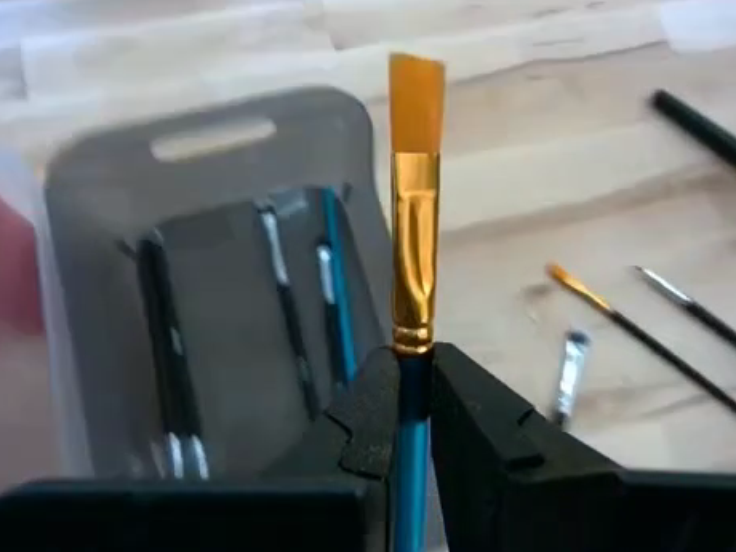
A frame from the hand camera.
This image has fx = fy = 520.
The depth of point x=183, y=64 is 314 mm.
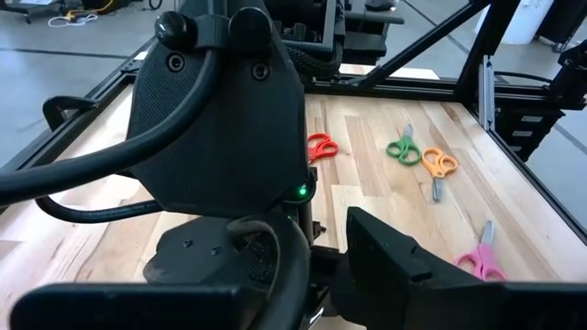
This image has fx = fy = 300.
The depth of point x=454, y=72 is 2910 mm.
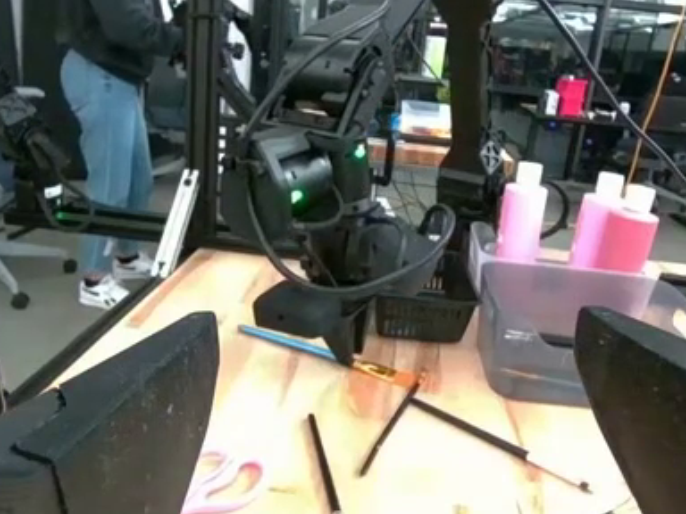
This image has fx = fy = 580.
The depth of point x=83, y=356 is 523 mm.
